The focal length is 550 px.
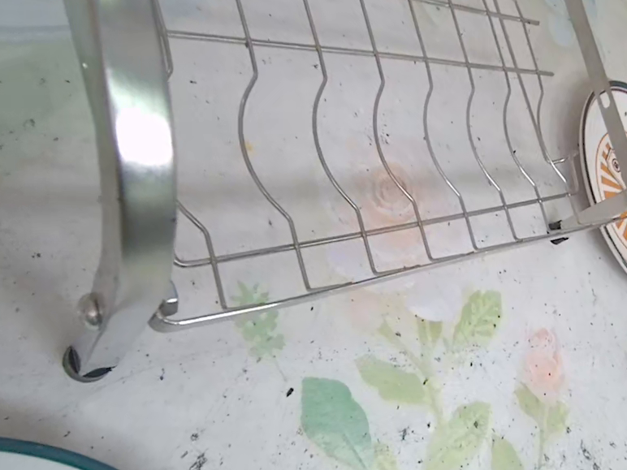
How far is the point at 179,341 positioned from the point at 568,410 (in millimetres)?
253

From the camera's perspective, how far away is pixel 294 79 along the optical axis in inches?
12.60

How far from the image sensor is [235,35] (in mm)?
312

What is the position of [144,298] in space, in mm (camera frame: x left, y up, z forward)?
(37, -15, 148)

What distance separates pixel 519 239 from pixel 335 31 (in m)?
0.172

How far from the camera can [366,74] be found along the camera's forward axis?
0.345 meters

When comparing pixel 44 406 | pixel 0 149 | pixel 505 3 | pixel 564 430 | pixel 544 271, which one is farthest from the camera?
pixel 505 3

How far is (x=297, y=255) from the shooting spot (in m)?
0.291

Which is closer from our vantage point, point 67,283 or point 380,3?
point 67,283

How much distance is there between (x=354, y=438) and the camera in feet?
0.906

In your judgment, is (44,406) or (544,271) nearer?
(44,406)

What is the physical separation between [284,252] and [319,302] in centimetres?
2.9

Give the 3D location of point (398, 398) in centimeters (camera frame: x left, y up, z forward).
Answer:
(-4.6, -8.3, 29.3)

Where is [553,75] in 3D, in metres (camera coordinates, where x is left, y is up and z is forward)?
(-0.207, 0.131, 0.446)

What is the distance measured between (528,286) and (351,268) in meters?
0.141

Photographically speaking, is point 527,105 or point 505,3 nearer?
point 527,105

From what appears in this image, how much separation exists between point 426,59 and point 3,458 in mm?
295

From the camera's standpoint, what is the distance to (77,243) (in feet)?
0.833

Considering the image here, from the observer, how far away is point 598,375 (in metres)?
0.368

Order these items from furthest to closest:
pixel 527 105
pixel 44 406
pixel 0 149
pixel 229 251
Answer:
pixel 527 105 → pixel 229 251 → pixel 0 149 → pixel 44 406

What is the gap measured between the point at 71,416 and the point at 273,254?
102 millimetres

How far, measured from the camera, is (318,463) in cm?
26.5

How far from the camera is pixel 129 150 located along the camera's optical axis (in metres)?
0.123
